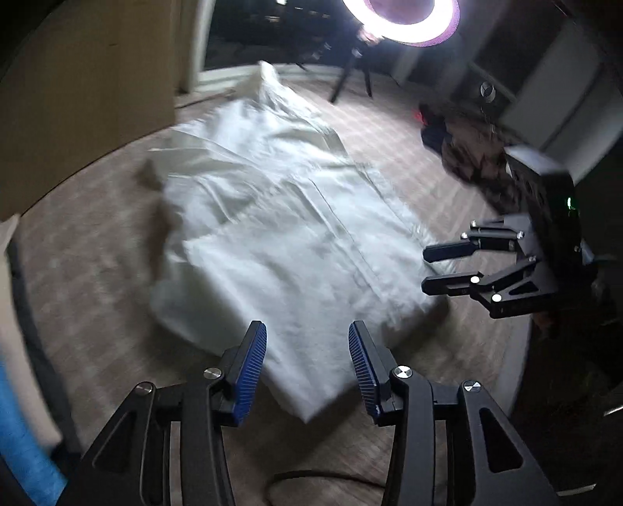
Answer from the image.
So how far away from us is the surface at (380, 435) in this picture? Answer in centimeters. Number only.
15.5
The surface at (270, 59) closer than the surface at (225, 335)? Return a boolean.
False
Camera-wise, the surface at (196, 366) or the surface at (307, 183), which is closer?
surface at (196, 366)
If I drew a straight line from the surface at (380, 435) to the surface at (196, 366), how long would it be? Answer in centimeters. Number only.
15.7
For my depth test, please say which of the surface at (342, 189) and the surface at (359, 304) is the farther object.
surface at (342, 189)
